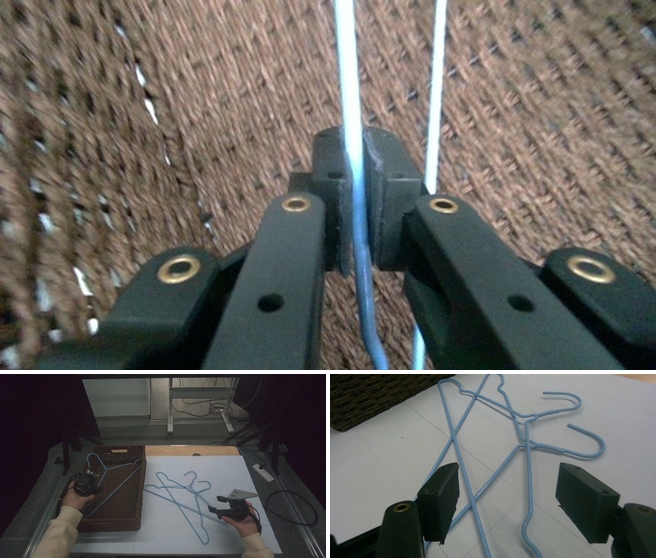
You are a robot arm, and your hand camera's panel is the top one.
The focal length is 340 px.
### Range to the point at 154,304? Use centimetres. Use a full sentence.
Measured from the camera, the point at 154,304 is 5.4cm away.

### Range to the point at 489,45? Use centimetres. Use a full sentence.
The depth of the point at 489,45 is 17.0cm.

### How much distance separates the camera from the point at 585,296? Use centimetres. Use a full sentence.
Along the camera's viewing axis, the point at 585,296 is 5.6cm out.

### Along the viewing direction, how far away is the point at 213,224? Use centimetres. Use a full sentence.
The point at 213,224 sits 17.0cm from the camera.

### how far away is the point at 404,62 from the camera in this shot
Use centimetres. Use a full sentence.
The point at 404,62 lies at roughly 17.3cm from the camera.

